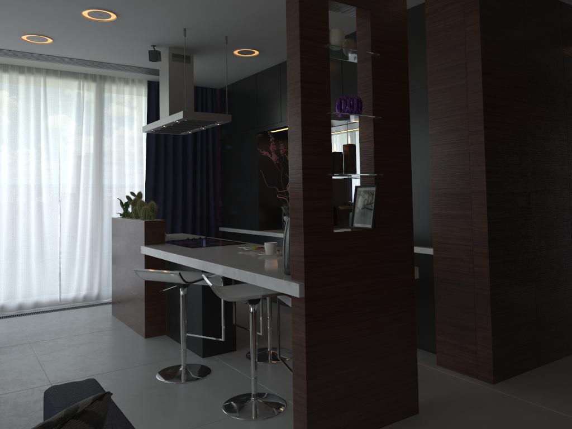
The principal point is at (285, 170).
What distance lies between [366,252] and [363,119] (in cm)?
68

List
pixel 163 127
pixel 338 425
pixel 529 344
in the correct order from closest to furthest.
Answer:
pixel 338 425 → pixel 529 344 → pixel 163 127

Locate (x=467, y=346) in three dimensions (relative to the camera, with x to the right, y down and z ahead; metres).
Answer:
(1.14, 1.11, 3.11)

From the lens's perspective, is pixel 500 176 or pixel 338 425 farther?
pixel 500 176

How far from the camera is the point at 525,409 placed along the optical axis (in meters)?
2.61

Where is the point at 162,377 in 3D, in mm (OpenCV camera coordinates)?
(-790, 1321, 3150)

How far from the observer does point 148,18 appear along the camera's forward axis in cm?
384

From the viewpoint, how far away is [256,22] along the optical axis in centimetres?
399

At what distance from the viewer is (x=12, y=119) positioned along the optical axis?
16.8ft

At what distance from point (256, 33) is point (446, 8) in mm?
1645

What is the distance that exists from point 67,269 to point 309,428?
4.04 meters

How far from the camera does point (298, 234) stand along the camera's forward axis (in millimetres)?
2269

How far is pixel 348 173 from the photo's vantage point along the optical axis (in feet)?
7.99

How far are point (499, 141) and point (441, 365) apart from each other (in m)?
1.52

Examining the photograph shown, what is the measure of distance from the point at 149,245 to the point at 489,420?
2.75m

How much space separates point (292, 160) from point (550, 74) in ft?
7.50

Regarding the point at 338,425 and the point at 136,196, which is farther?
the point at 136,196

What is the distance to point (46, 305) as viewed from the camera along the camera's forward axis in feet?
17.2

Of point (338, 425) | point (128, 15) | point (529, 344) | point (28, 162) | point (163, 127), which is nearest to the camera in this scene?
point (338, 425)

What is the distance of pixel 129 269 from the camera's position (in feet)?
14.5

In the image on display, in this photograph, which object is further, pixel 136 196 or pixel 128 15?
pixel 136 196

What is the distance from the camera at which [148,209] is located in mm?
4221

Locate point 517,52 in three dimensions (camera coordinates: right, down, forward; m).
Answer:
(1.54, -0.78, 3.28)
